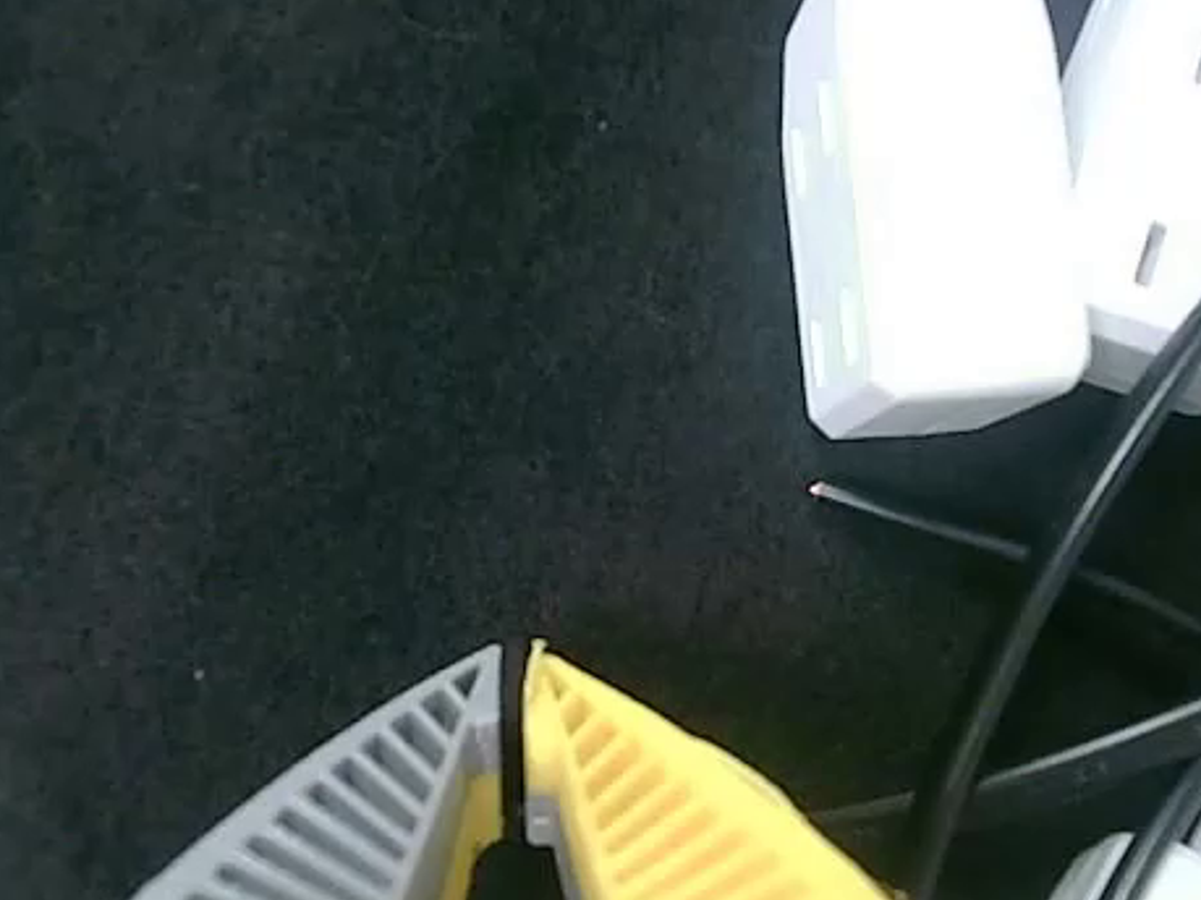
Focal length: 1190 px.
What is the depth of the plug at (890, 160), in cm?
11.5
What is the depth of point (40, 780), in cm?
12.5
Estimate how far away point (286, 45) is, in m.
0.13
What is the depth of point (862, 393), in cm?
10.9
